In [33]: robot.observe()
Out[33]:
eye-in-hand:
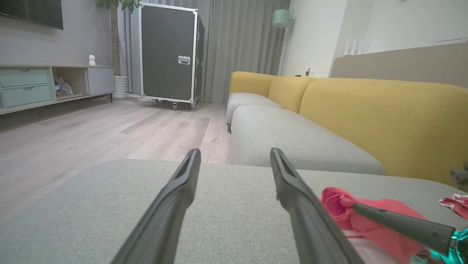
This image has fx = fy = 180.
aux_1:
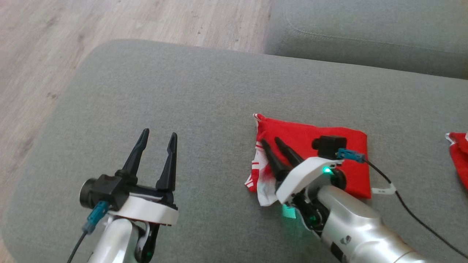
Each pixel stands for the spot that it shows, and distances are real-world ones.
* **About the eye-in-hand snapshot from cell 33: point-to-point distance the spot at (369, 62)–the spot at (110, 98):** 3.1 m
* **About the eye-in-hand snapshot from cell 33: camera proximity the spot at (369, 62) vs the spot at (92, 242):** The spot at (92, 242)
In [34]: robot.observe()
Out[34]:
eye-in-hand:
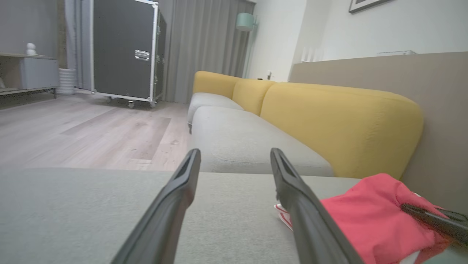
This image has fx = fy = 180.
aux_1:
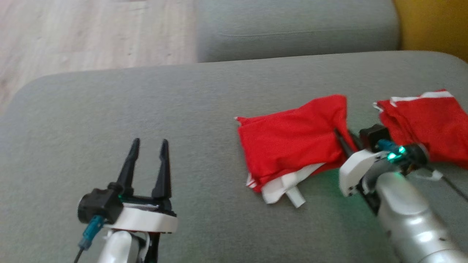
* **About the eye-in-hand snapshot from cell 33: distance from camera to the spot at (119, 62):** 2.8 m
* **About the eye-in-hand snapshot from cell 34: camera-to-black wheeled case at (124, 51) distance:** 2.1 m
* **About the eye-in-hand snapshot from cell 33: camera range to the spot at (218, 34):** 3.3 m
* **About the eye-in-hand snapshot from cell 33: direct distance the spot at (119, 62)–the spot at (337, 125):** 3.2 m
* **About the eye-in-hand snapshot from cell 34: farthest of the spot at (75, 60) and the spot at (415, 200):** The spot at (75, 60)
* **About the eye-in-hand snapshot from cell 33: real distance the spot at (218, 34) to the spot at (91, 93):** 2.3 m
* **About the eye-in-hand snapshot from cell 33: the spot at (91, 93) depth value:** 2.1 m
